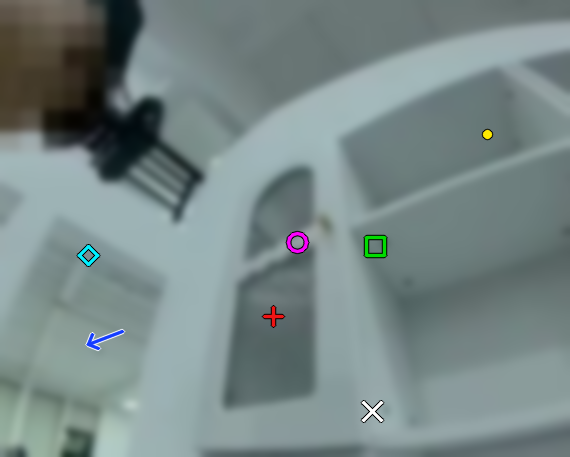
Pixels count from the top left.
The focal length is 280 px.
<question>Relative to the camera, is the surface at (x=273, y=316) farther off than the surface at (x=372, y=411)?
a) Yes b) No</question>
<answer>a</answer>
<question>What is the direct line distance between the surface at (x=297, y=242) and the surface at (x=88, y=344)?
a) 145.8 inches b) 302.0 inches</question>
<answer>a</answer>
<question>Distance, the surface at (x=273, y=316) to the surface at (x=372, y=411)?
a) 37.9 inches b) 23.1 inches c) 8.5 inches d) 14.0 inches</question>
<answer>c</answer>
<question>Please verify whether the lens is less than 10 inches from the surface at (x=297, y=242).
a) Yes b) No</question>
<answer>b</answer>
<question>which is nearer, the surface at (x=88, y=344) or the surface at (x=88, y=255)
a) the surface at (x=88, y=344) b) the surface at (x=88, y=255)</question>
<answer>b</answer>
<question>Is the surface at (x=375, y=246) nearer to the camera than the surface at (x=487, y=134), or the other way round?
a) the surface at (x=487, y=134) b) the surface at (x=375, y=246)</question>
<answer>b</answer>
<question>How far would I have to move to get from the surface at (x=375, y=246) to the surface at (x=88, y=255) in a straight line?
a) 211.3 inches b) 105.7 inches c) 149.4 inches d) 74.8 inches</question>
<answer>d</answer>
